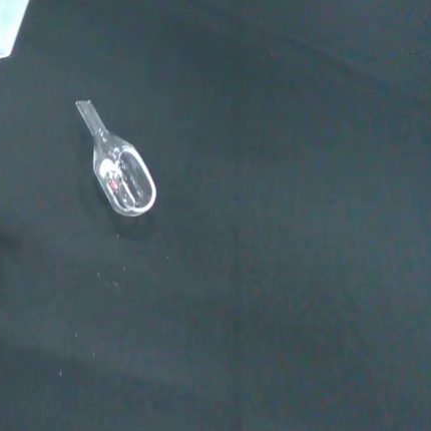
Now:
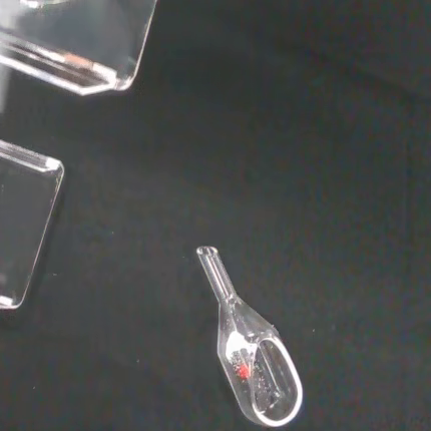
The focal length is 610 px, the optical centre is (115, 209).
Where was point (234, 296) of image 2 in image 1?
[102, 128]
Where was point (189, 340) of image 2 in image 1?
[72, 162]
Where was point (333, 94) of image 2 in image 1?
[180, 12]
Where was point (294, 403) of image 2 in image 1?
[150, 196]
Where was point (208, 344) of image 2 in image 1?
[87, 168]
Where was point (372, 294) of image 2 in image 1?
[211, 143]
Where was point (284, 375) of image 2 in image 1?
[141, 178]
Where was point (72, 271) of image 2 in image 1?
out of view
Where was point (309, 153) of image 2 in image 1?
[162, 49]
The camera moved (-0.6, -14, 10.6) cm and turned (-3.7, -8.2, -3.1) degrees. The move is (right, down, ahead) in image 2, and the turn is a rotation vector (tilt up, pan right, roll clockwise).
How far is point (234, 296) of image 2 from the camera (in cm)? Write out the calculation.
Match in image 1: (102, 128)
Lens distortion: small
Without the rotation = (102, 128) rotated by (3.7, 8.2, 3.1) degrees = (196, 88)
Shift in y = 88 - 296 = -208 px
Pixels from centre = 88 - 209 = -121 px
Depth = (focal length * move down - pixels from centre * move ahead) / shift = (610 * (-14) - (-121) * 10.6) / (-208) = (-8540 - (-1282.6)) / (-208) = -7257.4 / (-208) = 34.9 cm
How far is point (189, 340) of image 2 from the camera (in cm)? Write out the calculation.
Match in image 1: (72, 162)
Lens distortion: small
Without the rotation = (72, 162) rotated by (3.7, 8.2, 3.1) degrees = (163, 122)
Shift in y = 122 - 340 = -218 px
Pixels from centre = 122 - 209 = -87 px
Depth = (focal length * move down - pixels from centre * move ahead) / shift = (610 * (-14) - (-87) * 10.6) / (-218) = (-8540 - (-922.2)) / (-218) = -7617.8 / (-218) = 34.9 cm
